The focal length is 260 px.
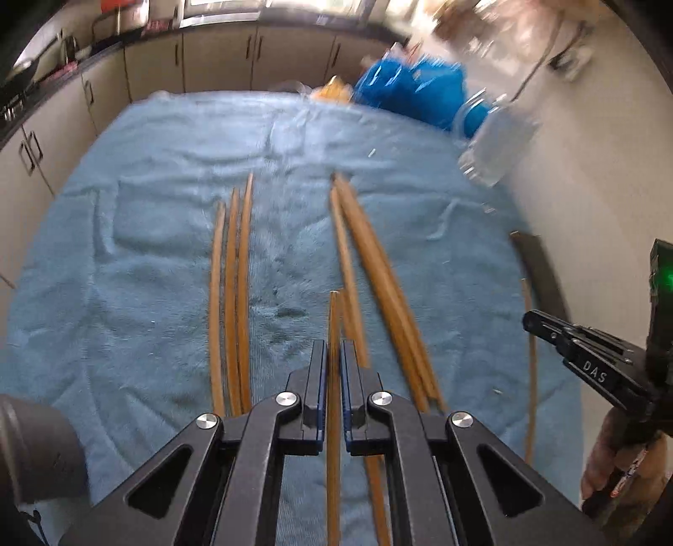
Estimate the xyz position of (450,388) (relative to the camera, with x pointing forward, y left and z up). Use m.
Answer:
(0.188, -0.098, -0.090)

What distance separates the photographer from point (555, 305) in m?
0.27

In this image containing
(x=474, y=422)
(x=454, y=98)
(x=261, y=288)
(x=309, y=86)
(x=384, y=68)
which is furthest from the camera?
(x=309, y=86)

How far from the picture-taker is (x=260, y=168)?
25.1 centimetres

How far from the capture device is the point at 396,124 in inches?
15.08

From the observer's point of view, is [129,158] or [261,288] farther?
[129,158]

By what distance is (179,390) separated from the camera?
0.458 ft

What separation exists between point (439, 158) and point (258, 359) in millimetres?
390

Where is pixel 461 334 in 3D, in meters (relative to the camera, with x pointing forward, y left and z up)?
(0.216, -0.118, -0.049)

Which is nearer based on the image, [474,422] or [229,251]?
[474,422]

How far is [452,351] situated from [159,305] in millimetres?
243

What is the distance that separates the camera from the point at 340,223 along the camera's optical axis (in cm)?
23.7

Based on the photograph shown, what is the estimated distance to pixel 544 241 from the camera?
401mm

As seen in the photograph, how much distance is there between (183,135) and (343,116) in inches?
9.59

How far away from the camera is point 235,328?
6.65 inches

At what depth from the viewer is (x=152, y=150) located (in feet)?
0.76

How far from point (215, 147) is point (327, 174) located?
13.9cm
